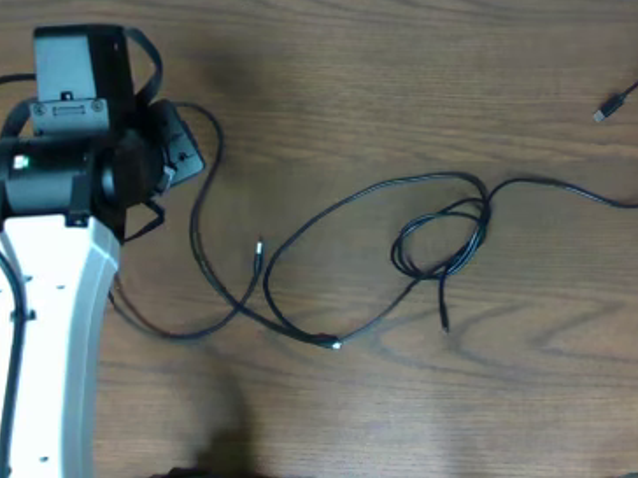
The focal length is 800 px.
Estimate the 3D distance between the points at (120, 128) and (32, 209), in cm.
15.3
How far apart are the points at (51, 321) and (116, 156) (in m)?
0.110
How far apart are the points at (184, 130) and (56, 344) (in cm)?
25.7
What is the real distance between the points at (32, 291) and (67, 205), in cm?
5.2
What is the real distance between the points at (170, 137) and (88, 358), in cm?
23.7
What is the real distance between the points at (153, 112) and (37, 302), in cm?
24.4
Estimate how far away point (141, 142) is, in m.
0.592
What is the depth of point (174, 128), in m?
0.647
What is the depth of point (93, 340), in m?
0.469
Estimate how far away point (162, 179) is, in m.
0.649
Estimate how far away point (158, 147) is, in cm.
63.0
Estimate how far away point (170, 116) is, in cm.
64.5
